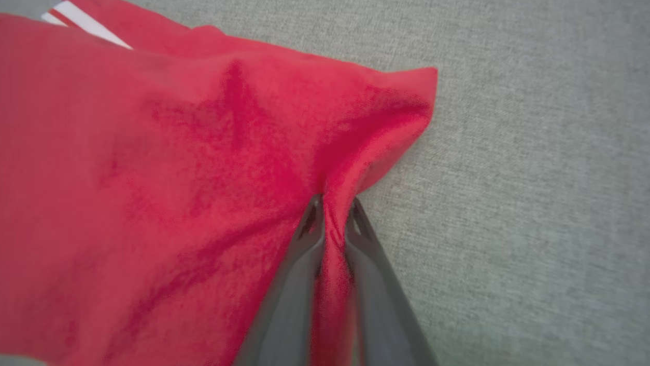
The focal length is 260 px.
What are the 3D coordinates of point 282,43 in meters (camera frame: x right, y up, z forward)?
(-0.022, 0.073, 0.134)

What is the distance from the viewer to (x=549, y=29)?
0.119 meters

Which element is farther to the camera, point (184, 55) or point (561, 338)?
point (184, 55)

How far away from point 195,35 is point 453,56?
12.8cm

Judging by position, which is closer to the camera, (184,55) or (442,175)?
(442,175)

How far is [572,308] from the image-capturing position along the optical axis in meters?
0.087

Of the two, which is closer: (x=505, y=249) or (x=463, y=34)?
(x=505, y=249)

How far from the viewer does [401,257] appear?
98mm

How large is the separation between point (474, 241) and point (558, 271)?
0.101 feet

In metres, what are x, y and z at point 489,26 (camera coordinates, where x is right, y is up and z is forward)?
(0.081, 0.077, 0.123)

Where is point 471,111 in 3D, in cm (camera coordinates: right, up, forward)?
(6.4, 3.1, 11.0)

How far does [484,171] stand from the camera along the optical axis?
10.3 centimetres

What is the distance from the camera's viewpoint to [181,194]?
0.322 ft

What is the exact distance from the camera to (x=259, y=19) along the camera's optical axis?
141 mm

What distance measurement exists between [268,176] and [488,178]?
0.088 metres

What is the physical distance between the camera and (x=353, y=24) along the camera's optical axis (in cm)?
13.2

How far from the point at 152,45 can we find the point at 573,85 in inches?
7.97

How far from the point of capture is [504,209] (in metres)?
0.098

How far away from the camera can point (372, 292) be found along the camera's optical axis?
0.063 meters

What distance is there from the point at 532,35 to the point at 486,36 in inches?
0.86
